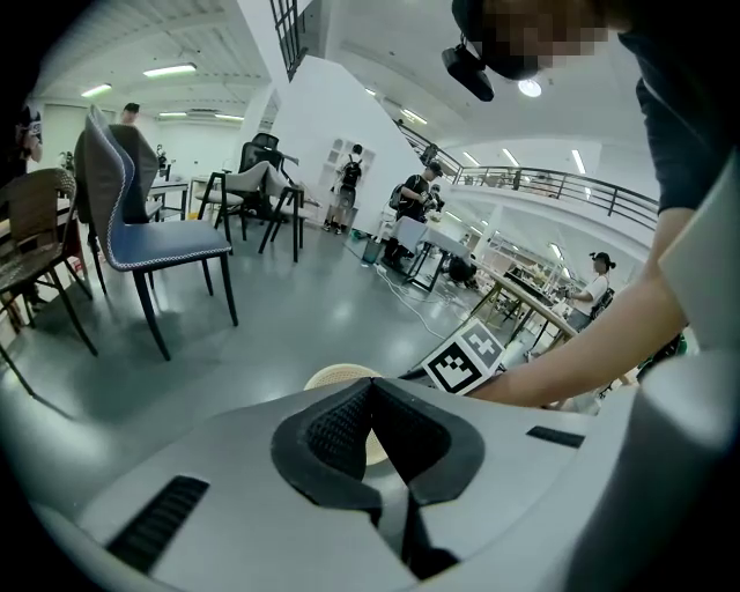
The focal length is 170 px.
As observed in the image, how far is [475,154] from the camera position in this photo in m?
6.250

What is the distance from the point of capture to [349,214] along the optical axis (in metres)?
3.828

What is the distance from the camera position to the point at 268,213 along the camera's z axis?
7.628ft

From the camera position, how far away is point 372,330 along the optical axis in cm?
118.2

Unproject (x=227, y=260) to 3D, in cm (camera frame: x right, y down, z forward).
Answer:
(-54.0, -11.6, 55.3)

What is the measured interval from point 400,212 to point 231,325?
7.990 feet

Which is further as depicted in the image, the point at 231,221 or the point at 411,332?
the point at 231,221

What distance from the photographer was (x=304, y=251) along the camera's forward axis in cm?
194.9

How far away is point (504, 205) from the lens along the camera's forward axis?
389.5 cm

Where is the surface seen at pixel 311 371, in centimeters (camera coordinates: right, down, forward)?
(-26.2, 36.5, 73.0)

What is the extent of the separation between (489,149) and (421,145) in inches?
134.30

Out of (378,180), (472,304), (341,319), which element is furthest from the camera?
(378,180)

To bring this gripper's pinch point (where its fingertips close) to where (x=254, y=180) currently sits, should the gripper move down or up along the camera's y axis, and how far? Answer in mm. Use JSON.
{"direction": "up", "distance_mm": 941}

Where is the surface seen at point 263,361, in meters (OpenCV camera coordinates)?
(-0.465, 0.306, 0.666)

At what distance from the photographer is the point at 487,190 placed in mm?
4327

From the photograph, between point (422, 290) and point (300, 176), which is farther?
point (300, 176)

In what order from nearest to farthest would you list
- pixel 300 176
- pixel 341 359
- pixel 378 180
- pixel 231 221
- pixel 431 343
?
pixel 341 359, pixel 431 343, pixel 231 221, pixel 300 176, pixel 378 180

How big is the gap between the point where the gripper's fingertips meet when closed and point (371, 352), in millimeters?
935

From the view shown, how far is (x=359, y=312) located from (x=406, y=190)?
6.268 feet

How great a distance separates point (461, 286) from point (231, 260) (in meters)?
4.185

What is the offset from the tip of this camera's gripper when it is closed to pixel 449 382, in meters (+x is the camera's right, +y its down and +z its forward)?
(0.095, 0.065, 0.091)

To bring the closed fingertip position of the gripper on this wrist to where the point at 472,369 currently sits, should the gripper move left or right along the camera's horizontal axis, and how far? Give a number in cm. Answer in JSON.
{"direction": "right", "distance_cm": 11.6}

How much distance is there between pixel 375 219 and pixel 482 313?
3.310 metres

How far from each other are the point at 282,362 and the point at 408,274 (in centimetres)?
181.9

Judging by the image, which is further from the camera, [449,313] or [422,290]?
[422,290]

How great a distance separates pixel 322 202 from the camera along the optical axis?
3443 millimetres

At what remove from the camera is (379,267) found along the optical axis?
2427 millimetres
